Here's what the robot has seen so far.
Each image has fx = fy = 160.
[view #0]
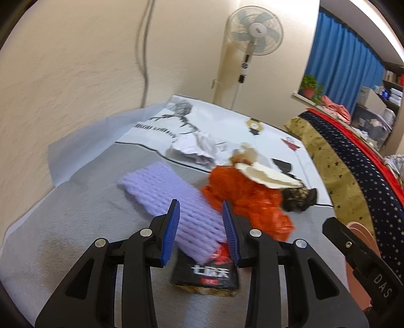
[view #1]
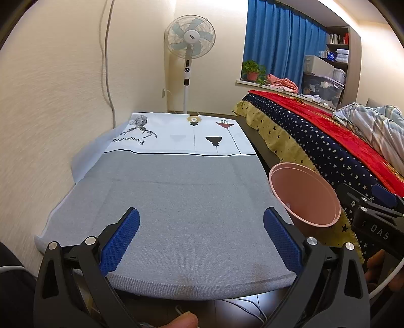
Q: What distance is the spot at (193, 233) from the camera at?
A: 23.4 centimeters
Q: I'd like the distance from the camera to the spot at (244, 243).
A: 22.1 centimeters
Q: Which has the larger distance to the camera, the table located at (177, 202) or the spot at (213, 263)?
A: the table located at (177, 202)
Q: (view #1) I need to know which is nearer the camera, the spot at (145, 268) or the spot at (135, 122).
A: the spot at (145, 268)
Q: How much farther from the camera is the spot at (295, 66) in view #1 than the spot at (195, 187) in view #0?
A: 163.9 centimeters
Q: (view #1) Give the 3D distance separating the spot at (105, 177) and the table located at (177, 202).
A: 19.2 centimeters
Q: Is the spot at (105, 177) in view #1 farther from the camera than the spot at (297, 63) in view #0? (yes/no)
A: no
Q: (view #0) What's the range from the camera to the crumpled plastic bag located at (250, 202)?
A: 15.0 centimeters
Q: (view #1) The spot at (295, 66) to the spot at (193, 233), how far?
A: 285.7 centimeters
